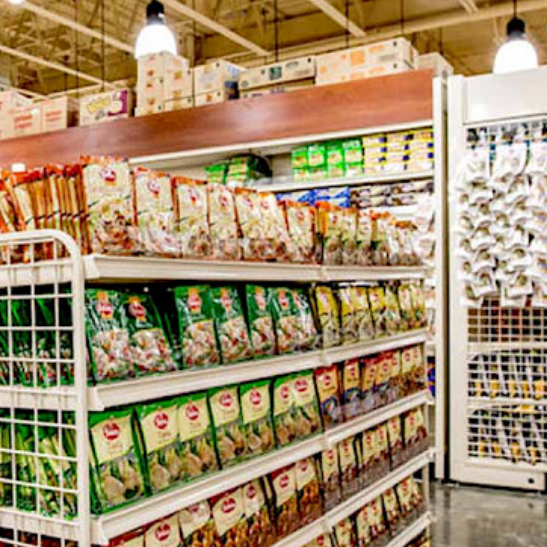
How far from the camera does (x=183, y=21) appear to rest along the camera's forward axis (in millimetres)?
13230

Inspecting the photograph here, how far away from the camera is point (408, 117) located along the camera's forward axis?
4.91 meters

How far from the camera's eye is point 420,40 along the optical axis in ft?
47.6

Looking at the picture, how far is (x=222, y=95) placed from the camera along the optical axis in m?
6.09

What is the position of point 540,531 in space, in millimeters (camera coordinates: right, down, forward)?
(1485, 1432, 3851)

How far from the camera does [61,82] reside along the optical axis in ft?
55.4

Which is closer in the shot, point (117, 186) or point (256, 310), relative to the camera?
point (117, 186)

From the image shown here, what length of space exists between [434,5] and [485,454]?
9749mm

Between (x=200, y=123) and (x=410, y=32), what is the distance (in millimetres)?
8132

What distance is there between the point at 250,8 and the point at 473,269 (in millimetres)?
9820

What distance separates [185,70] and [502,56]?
9.72 ft

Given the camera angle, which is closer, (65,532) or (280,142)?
(65,532)

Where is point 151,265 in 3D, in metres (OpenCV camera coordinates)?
(-0.27, -0.02, 1.56)

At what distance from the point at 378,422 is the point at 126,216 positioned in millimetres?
1398

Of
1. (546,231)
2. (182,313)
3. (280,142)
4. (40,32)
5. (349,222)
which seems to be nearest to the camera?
(182,313)

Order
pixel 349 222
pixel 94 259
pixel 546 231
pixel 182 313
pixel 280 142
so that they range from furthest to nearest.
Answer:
pixel 280 142
pixel 546 231
pixel 349 222
pixel 182 313
pixel 94 259

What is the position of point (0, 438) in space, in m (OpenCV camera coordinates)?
(-0.61, 0.37, 1.61)

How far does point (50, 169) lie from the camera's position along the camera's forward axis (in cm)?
160

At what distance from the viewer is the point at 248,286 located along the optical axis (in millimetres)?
2070

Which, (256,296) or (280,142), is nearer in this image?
(256,296)

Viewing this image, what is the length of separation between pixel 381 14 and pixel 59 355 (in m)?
12.1

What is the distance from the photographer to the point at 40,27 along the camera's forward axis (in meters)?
13.3

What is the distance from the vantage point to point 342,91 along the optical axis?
5.14m
